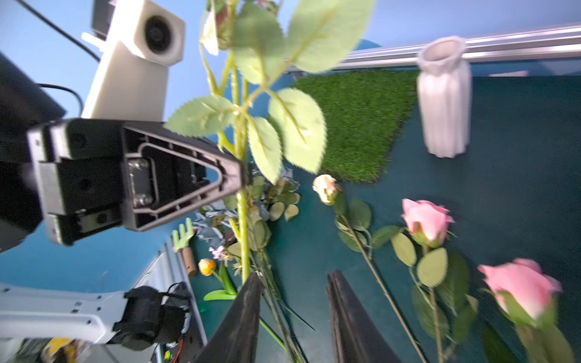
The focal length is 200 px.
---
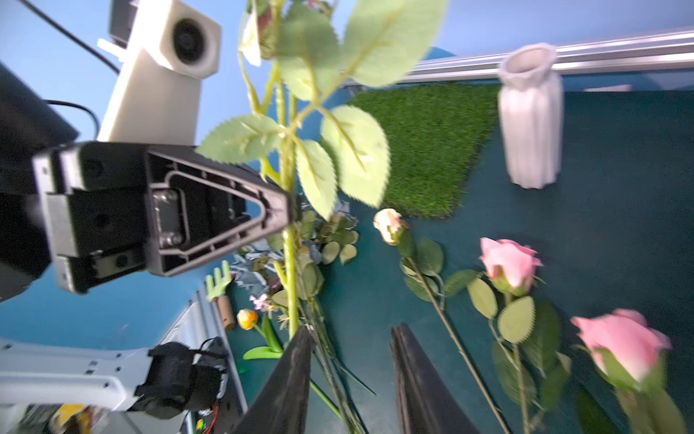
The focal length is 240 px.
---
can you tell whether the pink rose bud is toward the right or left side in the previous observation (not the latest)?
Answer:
right
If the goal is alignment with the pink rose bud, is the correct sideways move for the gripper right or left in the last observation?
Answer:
right
